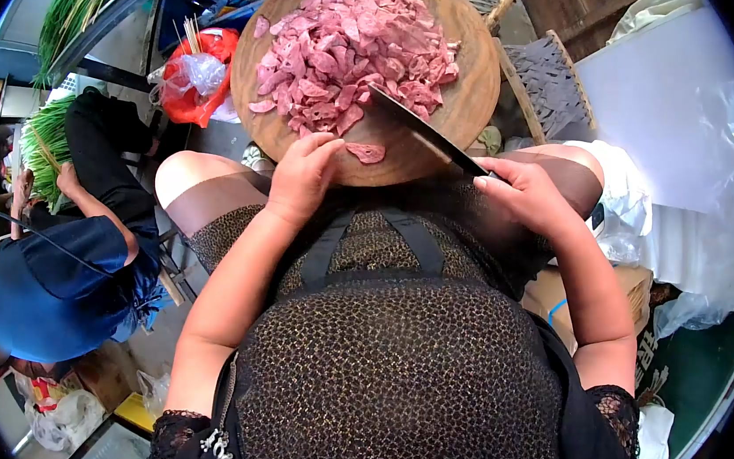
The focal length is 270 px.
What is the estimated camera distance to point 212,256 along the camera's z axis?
1.167ft

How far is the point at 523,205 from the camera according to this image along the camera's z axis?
10.33 inches

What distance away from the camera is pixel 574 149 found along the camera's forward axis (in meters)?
0.353

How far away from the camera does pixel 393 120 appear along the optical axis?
398 millimetres

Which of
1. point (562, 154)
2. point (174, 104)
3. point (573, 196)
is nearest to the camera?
point (573, 196)

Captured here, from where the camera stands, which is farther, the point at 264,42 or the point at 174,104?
the point at 174,104

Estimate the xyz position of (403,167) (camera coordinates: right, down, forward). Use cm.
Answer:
(5.7, -9.6, 41.1)

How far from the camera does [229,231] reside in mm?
356

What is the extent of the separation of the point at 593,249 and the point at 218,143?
38.66 inches

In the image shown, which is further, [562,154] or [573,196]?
[562,154]

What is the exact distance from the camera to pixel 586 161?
1.043 ft

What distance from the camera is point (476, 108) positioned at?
0.386 meters

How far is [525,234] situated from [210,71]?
2.479 ft

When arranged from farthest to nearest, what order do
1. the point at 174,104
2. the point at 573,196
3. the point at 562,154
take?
the point at 174,104 > the point at 562,154 > the point at 573,196

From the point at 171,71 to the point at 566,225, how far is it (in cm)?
88.2

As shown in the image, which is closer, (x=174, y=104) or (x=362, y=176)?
(x=362, y=176)

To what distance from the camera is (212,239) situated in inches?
13.71

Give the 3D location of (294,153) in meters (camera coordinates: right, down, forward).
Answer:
(-0.094, -0.099, 0.336)

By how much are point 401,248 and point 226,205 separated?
262mm

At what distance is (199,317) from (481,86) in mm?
535

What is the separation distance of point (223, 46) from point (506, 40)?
0.888 meters

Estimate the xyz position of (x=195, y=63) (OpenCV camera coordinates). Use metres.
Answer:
(-0.401, -0.389, 0.452)

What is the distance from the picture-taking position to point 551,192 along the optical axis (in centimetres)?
24.8
